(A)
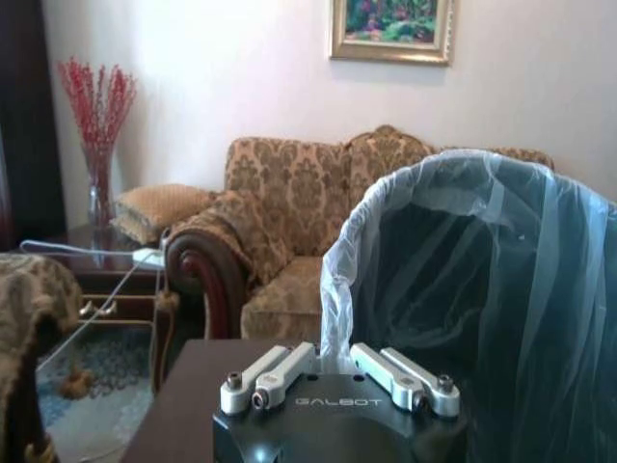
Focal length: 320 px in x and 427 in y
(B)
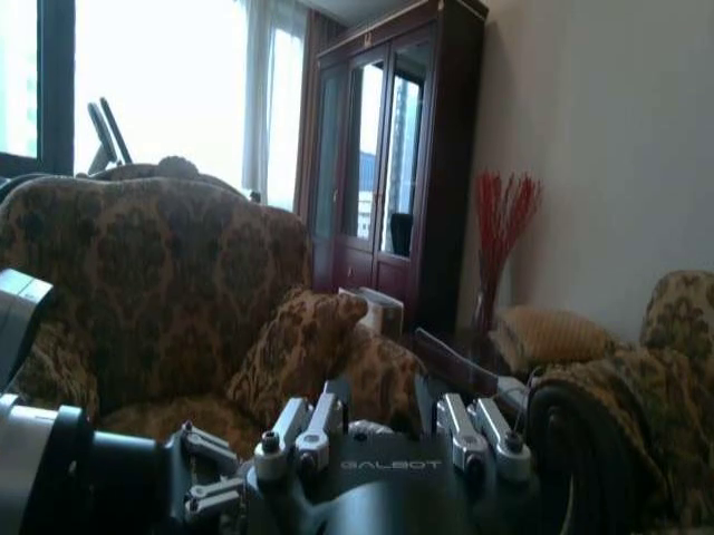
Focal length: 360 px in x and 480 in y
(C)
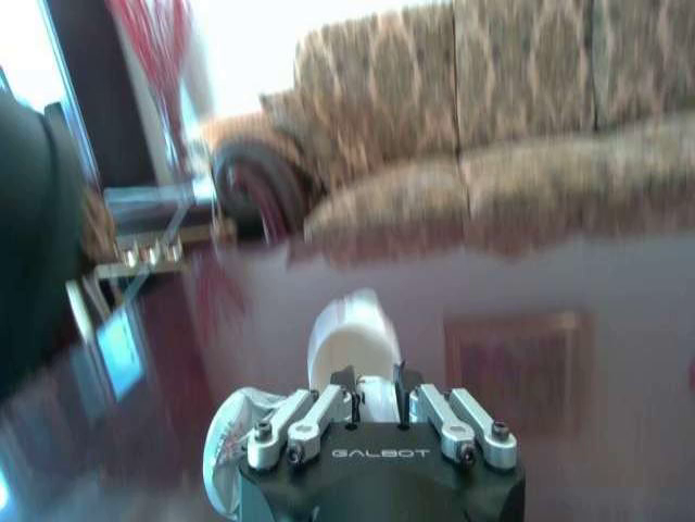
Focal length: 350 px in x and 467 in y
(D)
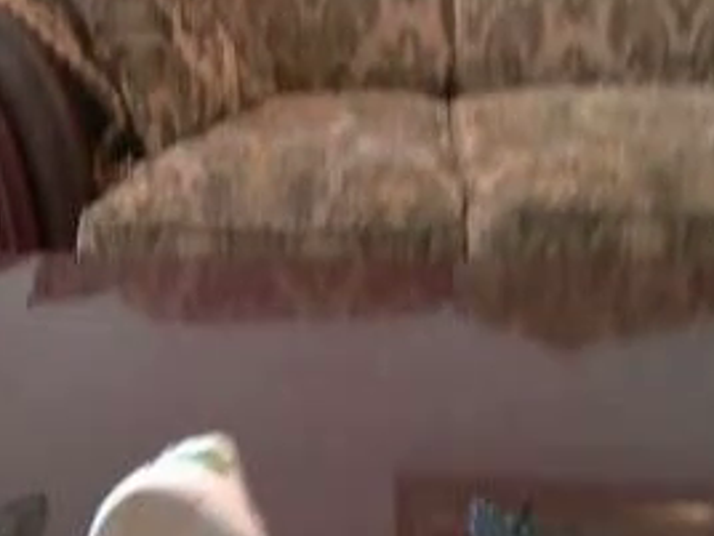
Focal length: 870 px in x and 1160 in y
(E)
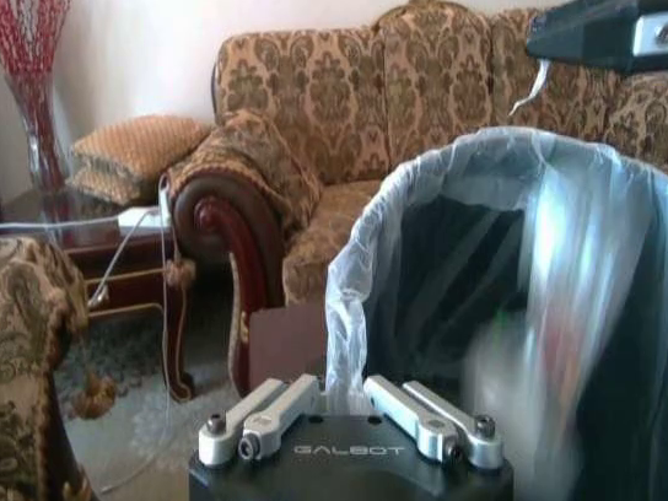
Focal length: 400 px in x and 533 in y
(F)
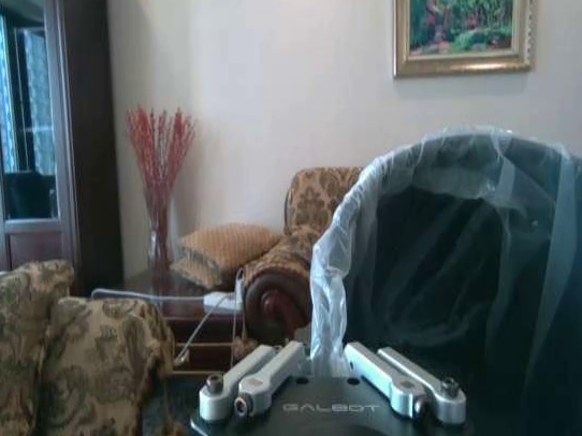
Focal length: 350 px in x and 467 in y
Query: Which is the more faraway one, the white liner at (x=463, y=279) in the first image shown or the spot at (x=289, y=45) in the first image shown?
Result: The farther one is the spot at (x=289, y=45) in the first image shown.
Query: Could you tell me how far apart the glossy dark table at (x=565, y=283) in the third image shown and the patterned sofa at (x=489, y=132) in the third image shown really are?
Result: That's roughly 1.22 meters.
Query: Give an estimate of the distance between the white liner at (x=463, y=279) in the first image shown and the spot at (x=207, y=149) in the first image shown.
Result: ~2.13 meters
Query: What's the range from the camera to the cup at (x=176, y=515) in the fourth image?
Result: I'd say 0.32 meters.
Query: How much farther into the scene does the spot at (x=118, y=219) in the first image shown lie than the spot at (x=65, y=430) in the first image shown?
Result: Approximately 0.48 meters.
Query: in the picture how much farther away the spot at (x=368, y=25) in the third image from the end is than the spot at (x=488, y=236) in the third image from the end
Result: by 0.55 meters
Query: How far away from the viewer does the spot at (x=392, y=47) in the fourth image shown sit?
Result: It's roughly 1.72 meters from the lens.
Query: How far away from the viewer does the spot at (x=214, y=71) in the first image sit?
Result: Its depth is about 2.12 meters.
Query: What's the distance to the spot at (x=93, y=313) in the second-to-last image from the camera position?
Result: Roughly 1.30 meters from the viewpoint.
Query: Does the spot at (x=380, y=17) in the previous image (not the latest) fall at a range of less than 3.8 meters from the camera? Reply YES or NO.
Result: YES
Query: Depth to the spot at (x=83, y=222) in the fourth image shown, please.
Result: About 1.23 meters.
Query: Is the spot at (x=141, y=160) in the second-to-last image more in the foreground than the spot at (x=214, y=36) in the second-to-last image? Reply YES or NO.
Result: YES
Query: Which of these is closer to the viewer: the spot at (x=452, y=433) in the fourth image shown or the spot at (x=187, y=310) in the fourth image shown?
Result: The spot at (x=452, y=433) in the fourth image shown is closer to the camera.
